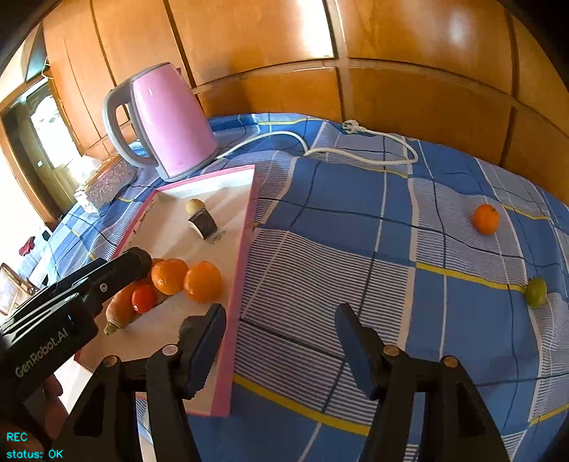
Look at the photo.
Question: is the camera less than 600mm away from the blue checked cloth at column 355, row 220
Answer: yes

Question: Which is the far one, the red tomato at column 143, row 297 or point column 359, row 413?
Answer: the red tomato at column 143, row 297

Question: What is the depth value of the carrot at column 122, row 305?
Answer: approximately 182mm

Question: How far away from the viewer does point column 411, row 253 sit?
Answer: approximately 195mm

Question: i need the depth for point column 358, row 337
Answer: approximately 80mm

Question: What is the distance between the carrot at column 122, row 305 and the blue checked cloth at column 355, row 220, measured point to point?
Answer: approximately 272mm

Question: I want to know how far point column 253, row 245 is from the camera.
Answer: approximately 238mm

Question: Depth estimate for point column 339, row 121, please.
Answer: approximately 405mm

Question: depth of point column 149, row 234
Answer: approximately 284mm

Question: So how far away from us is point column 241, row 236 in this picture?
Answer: approximately 204mm

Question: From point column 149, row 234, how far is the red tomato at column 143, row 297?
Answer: approximately 132mm

